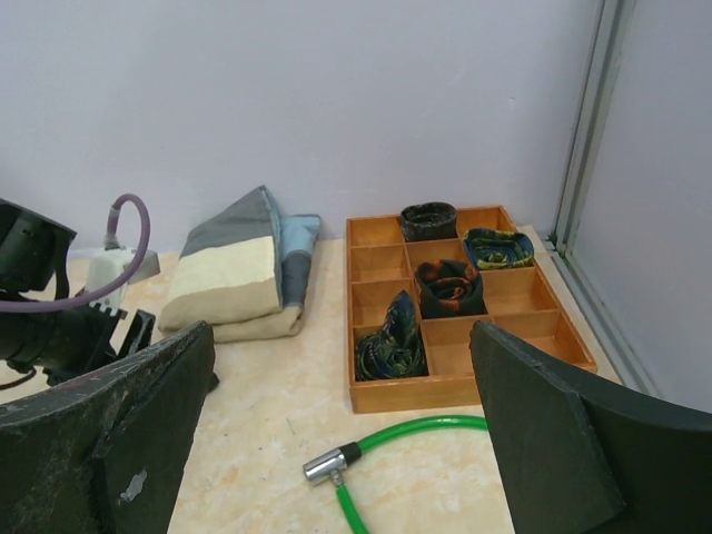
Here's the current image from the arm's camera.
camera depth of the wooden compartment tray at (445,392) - 46.4 cm
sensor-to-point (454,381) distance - 45.3 cm
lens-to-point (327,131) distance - 67.2 cm
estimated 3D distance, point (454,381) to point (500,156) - 39.8 cm
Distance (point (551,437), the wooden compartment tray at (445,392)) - 38.8 cm
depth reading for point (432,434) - 45.8 cm
